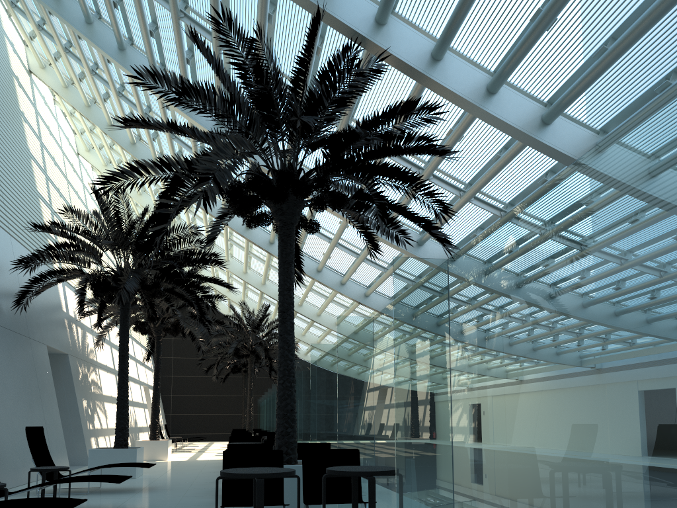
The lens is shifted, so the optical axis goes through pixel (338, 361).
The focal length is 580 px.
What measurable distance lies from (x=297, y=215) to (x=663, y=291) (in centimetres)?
650

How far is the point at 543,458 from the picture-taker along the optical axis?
3509 mm

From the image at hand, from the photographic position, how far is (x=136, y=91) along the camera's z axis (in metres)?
15.6

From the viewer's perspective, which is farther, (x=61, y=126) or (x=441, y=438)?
(x=61, y=126)

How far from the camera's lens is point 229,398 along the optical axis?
3781cm

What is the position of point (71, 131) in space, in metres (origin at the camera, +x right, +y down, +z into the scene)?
(-11.51, -9.86, 24.80)

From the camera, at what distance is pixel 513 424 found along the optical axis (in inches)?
153

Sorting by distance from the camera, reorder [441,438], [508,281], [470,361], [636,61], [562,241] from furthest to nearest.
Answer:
[636,61] → [441,438] → [470,361] → [508,281] → [562,241]

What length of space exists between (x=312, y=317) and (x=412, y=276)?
21.5m

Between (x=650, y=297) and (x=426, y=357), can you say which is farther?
(x=426, y=357)

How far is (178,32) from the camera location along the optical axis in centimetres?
1156

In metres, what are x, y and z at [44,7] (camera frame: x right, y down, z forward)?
(-7.62, -9.16, 14.94)

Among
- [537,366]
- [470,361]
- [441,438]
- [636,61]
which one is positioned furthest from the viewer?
[636,61]

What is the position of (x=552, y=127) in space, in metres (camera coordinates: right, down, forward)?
(3.24, -3.54, 8.73)

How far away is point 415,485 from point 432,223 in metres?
5.08

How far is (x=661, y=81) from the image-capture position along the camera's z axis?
7.68m

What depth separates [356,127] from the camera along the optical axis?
26.9 feet

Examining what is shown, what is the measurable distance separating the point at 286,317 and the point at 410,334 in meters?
3.52

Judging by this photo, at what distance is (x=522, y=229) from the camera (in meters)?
3.80

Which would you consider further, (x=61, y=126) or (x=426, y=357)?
(x=61, y=126)

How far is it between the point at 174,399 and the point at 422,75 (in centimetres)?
3175

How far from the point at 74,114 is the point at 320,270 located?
12.4m

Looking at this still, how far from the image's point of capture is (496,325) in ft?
13.7
